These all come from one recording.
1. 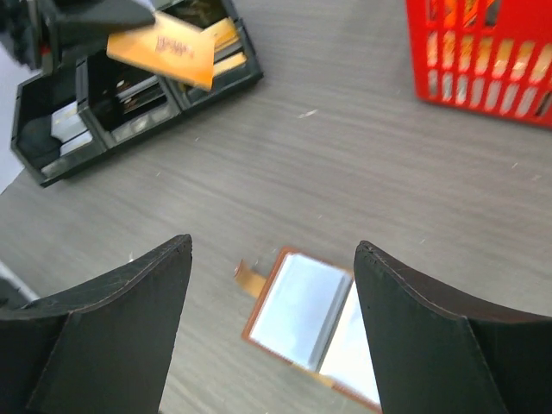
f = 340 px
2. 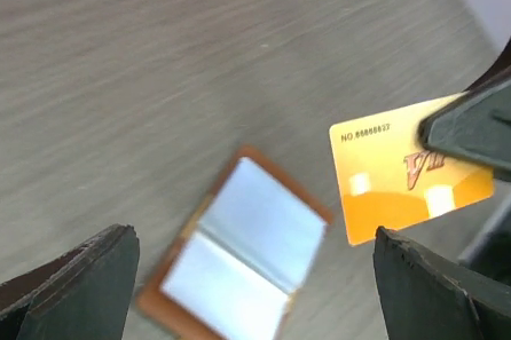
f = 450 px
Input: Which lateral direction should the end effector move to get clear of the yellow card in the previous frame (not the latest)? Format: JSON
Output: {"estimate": "right"}
